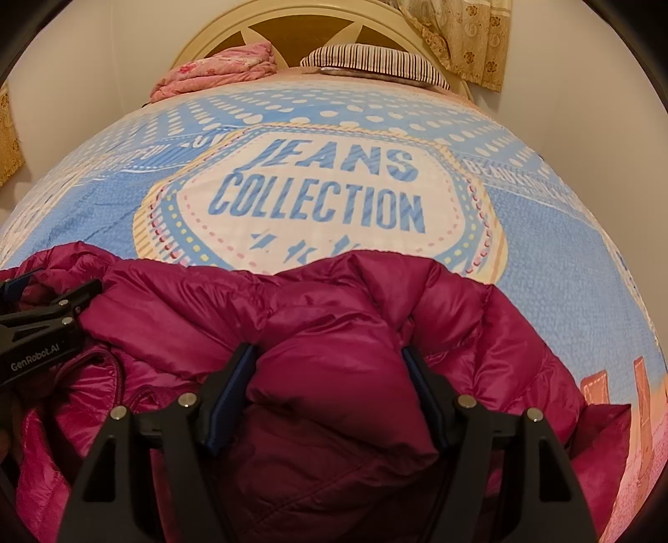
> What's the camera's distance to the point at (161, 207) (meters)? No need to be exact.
It's roughly 0.19 m from the lens.
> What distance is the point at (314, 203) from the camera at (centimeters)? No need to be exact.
About 19 cm from the camera.
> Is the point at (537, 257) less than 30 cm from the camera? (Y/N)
Y
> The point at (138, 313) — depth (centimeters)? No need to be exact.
Roughly 10 cm.
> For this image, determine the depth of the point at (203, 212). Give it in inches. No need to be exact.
The point at (203, 212) sits about 7 in away.
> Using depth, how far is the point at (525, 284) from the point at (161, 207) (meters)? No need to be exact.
~0.31 m
